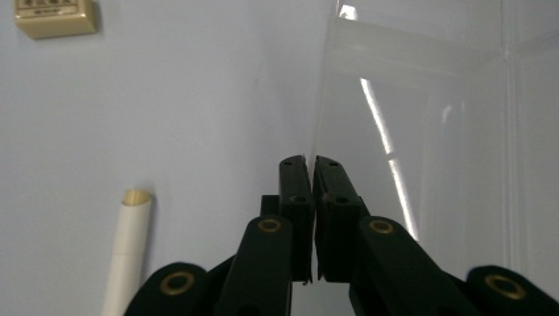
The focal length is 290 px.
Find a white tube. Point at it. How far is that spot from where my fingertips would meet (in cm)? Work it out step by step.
Where the fingertips would meet: at (301, 174), depth ≈ 11.2 cm
White tube: at (128, 250), depth ≈ 12.4 cm
Ahead = object depth - fingertip depth = 12.4 - 11.2 = 1.2 cm
Right of the fingertips ≈ -7.4 cm
Down from the fingertips ≈ 3.4 cm
Straight-line distance = √(ahead² + right² + down²) = √(1.2² + (-7.4)² + 3.4²) = 8.2 cm
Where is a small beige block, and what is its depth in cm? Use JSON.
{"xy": [54, 16], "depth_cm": 14.5}
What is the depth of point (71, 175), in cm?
13.8
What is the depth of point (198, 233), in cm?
13.8
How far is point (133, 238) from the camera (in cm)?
12.5
